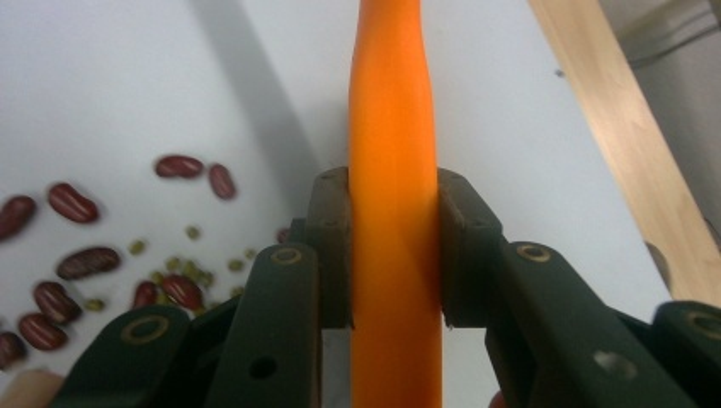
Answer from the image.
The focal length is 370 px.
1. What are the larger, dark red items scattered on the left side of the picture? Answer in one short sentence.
They look like red kidney beans.
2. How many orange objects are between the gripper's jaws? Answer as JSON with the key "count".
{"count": 1}
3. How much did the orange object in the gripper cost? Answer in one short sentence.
The photo can't tell us what the orange object cost.
4. What is the true 3D distance from the spot at column 398, row 73 to the handle seen at column 391, row 128, in metres? Just the number.
0.012
